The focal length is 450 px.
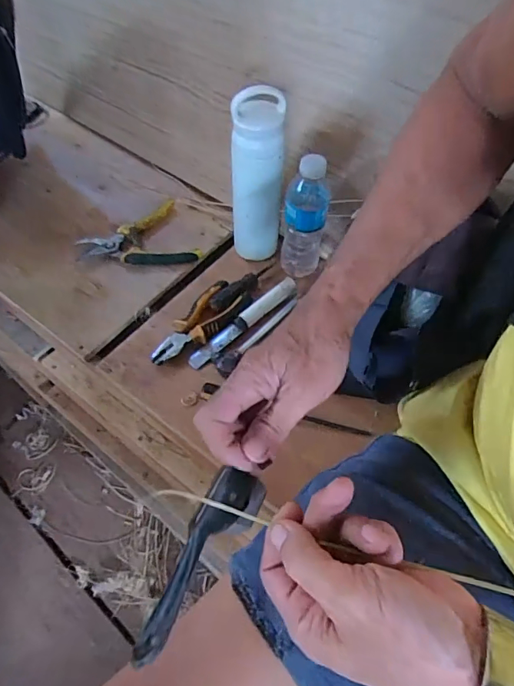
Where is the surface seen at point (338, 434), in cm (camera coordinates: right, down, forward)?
(9.4, 10.5, 52.3)

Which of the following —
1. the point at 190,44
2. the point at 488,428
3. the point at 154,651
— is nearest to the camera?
the point at 154,651

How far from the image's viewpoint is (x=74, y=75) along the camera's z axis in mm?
826

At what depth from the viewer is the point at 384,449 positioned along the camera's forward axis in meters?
0.431

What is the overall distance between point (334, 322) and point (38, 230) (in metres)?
0.602

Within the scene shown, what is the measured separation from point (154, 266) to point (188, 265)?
52mm

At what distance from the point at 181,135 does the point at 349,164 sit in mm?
301

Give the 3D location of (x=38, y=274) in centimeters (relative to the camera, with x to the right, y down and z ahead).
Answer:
(-32.5, -10.2, 66.6)

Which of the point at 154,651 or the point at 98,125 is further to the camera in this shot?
the point at 98,125

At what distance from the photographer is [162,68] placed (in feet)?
2.298

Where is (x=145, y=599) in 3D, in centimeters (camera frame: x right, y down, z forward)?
(-16.9, 38.9, 68.5)

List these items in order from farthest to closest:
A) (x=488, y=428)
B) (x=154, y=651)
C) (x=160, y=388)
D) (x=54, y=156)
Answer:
(x=54, y=156) > (x=160, y=388) > (x=488, y=428) > (x=154, y=651)

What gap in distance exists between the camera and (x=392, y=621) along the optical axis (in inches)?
8.43

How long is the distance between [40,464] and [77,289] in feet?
1.207

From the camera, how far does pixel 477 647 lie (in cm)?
21.9

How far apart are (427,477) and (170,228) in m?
0.526

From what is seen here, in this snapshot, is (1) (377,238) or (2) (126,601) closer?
(1) (377,238)

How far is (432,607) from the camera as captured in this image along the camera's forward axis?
228mm

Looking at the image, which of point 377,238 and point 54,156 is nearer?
point 377,238

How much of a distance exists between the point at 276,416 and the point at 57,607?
0.605 meters

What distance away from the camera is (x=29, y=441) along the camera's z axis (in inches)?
33.04

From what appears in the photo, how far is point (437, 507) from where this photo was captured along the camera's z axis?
0.366 m

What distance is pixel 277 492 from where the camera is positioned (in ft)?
1.632
